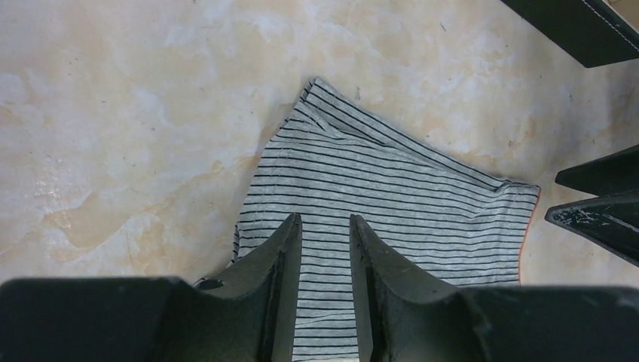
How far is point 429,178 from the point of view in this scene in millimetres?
262

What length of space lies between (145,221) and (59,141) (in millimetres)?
63

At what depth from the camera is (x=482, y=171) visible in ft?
0.919

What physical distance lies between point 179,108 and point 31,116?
0.075 metres

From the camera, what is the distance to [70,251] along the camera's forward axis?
0.186m

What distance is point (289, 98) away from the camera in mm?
219

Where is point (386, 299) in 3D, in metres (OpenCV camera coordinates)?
(0.013, 0.025, 0.068)

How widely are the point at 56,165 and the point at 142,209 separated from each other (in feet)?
0.163

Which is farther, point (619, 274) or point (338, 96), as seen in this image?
point (619, 274)

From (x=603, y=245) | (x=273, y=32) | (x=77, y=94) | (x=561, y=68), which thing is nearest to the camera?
(x=77, y=94)

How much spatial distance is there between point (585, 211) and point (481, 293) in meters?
0.265

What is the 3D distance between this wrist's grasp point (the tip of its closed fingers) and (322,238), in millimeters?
91

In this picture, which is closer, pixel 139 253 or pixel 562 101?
pixel 139 253

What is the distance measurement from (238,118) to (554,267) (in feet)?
1.090

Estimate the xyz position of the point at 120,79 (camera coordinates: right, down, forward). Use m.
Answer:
(-0.118, -0.058, 0.186)

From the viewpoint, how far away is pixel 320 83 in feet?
0.720

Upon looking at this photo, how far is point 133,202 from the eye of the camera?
0.195 m

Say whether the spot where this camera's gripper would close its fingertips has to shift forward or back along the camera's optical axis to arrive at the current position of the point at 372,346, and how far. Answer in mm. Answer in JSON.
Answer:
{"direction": "back", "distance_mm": 62}

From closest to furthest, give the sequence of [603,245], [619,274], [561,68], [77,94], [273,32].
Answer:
1. [77,94]
2. [273,32]
3. [603,245]
4. [561,68]
5. [619,274]

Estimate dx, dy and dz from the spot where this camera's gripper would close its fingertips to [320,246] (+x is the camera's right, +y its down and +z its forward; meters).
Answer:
(-0.003, 0.029, 0.088)

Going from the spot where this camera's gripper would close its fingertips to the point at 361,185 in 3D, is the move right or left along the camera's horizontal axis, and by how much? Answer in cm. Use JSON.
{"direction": "right", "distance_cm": 2.7}

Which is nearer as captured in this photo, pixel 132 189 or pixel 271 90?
pixel 132 189

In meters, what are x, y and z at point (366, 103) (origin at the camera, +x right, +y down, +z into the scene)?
(0.030, -0.056, 0.238)

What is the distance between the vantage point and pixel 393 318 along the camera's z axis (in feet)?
0.201

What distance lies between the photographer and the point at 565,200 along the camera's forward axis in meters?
0.318

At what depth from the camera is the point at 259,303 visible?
0.069m

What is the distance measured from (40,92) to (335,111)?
17.0cm
